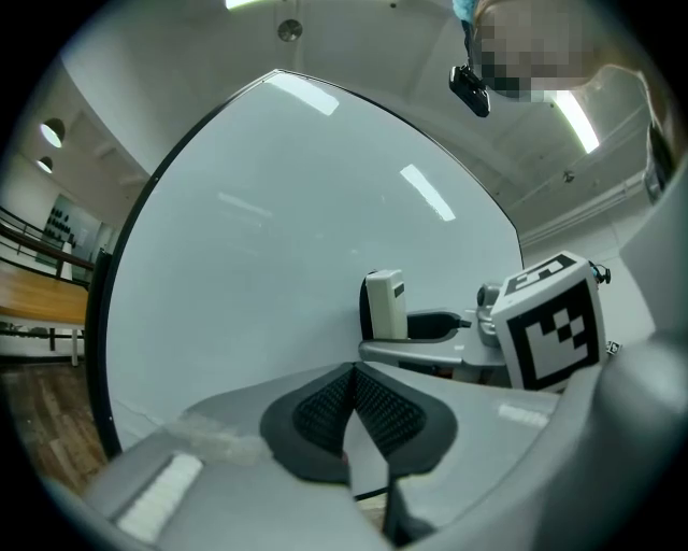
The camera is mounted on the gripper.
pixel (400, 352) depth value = 132 mm
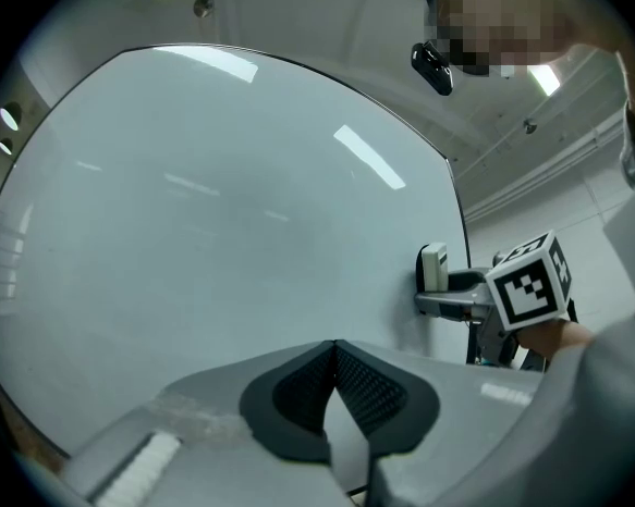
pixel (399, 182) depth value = 290 mm
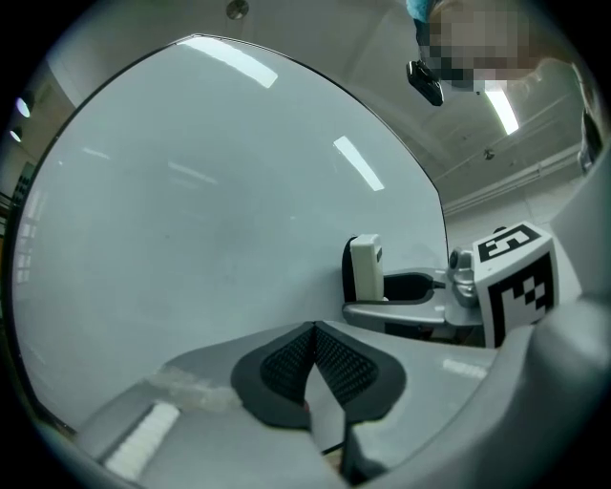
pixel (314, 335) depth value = 95 mm
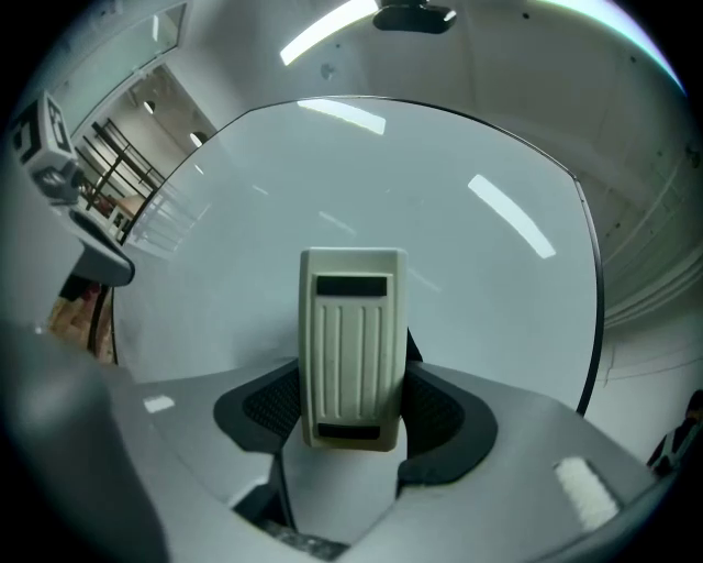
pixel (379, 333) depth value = 83 mm
